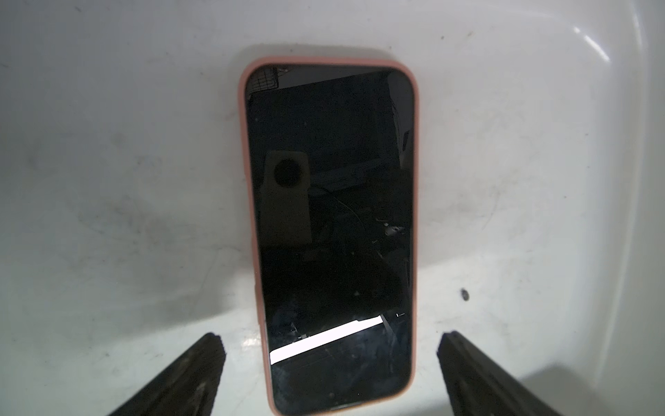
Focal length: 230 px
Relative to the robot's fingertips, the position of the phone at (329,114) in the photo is higher.
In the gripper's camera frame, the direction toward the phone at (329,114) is up.
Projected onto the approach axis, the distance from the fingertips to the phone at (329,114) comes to 3.8 centimeters.
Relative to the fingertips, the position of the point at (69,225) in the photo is higher.
